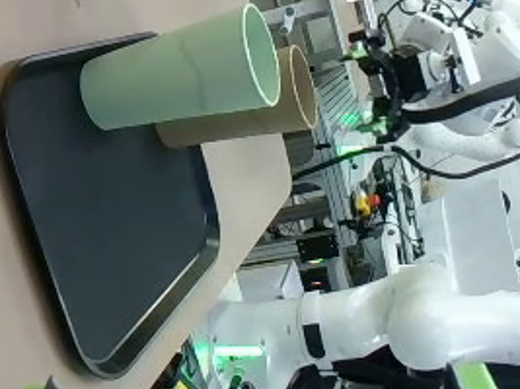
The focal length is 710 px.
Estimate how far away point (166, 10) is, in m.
0.834
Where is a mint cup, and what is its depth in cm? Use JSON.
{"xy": [215, 67], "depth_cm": 54.9}
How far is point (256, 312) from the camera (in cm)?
109.0
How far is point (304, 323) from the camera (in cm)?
104.3
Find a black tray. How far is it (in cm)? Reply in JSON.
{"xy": [113, 205], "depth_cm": 61.9}
